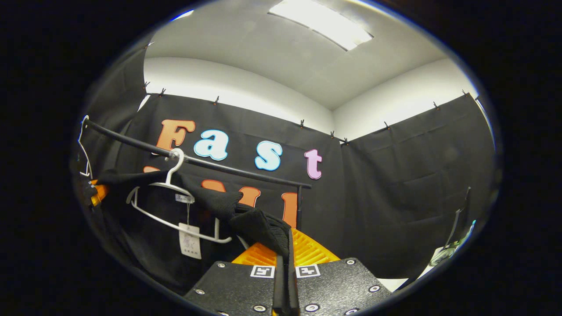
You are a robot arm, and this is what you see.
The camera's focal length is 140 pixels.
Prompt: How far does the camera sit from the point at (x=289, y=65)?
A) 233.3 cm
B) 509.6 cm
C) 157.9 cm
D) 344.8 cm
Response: C

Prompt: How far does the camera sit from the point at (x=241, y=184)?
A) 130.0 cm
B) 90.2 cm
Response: B

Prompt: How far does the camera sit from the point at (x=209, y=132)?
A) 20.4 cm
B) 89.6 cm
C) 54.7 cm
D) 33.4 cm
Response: B

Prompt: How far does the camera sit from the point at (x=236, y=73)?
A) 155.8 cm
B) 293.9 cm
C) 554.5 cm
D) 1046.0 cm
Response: A

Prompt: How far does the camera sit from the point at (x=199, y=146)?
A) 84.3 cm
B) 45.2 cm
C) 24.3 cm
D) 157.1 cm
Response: A

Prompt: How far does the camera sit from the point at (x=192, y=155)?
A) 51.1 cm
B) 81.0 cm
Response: B

